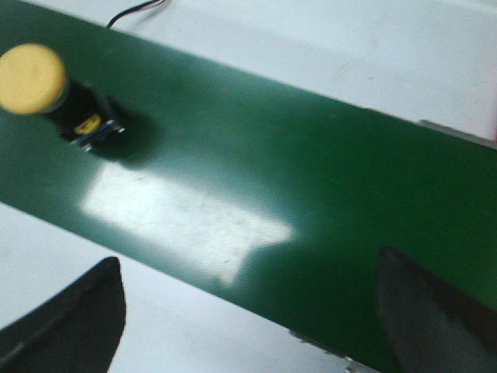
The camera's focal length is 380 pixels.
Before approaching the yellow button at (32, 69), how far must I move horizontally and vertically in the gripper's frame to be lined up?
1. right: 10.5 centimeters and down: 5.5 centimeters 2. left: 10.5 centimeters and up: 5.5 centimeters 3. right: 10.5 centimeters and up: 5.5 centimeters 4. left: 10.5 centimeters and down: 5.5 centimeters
2.
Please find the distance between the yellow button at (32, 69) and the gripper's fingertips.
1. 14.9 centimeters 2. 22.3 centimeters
1.
